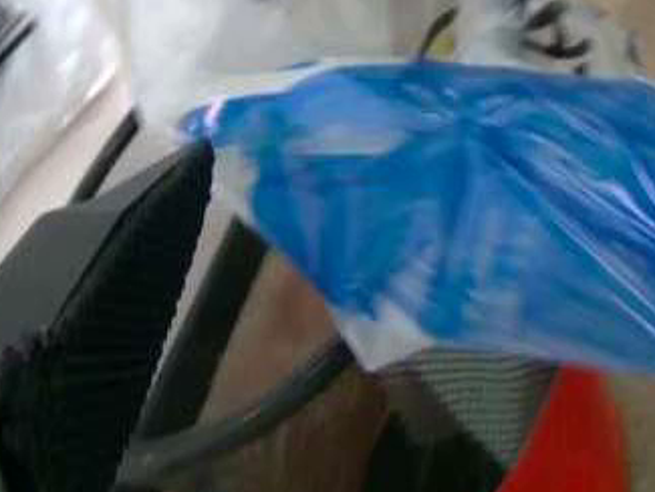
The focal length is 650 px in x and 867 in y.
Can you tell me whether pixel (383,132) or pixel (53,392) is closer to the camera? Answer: Pixel (53,392)
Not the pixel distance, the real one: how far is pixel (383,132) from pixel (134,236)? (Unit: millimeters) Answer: About 42 mm
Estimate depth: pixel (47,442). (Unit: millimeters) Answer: About 81 mm
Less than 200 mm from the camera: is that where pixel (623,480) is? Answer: No
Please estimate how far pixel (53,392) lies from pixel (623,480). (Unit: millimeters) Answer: About 355 mm
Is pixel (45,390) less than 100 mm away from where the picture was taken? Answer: Yes
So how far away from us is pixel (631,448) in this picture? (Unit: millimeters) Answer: About 386 mm
